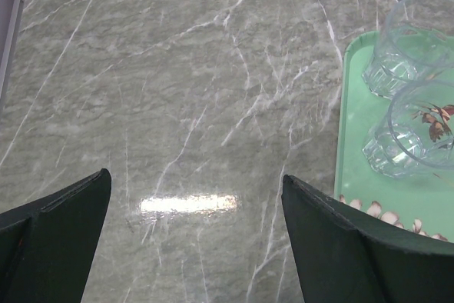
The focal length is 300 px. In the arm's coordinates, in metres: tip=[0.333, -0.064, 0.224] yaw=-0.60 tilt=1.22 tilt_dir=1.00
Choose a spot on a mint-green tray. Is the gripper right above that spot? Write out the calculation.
Mint-green tray: at (424, 197)
Where the gripper would land: (218, 220)
Error right in the picture ~ 0.227 m
Error up in the picture ~ 0.023 m
Picture right, in the arm's axes = (cos(yaw), sin(yaw)) = (cos(-0.60), sin(-0.60)) = (0.825, -0.565)
Picture up, in the arm's axes = (-sin(yaw), cos(yaw)) = (0.565, 0.825)
Move = error right * picture right + error up * picture up = 0.227 * (0.825, -0.565) + 0.023 * (0.565, 0.825) = (0.200, -0.109) m
Target = tip + move = (0.333, -0.064) + (0.200, -0.109) = (0.533, -0.173) m
Length of the move = sqrt(0.200**2 + (-0.109)**2) = 0.228 m
Lined up (within 0.02 m)? 0.228 >= 0.02, so no
